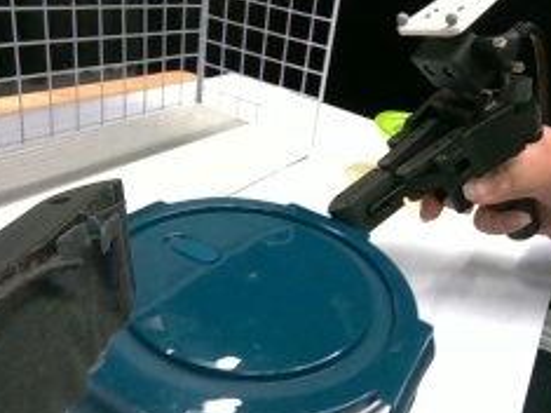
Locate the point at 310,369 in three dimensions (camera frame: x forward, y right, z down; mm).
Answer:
(183, 13, 58)

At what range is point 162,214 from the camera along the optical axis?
0.844 ft

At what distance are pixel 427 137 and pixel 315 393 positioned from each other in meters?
0.18

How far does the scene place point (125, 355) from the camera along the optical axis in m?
0.18

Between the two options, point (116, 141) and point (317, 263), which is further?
point (116, 141)

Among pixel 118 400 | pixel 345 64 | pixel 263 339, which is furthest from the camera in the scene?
pixel 345 64

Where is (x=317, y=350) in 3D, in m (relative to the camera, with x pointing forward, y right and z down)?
(0.191, 0.016, 0.053)

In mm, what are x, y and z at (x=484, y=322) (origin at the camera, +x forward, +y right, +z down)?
(326, 138, 77)

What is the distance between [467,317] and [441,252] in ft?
0.26

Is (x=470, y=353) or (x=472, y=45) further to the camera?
(x=470, y=353)

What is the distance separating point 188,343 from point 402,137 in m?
0.18

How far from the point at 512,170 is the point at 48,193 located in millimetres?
306

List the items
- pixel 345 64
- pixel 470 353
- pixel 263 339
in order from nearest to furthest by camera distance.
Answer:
pixel 263 339, pixel 470 353, pixel 345 64

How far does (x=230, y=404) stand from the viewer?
0.17 m

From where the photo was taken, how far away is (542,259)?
409mm

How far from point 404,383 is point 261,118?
0.46 m

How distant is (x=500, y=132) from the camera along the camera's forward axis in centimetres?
26.4

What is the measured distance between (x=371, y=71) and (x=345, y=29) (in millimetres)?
138

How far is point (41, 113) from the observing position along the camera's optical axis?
0.52 meters

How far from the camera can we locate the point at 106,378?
0.569ft

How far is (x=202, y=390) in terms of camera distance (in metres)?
0.17

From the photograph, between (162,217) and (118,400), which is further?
(162,217)

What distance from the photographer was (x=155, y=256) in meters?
0.23
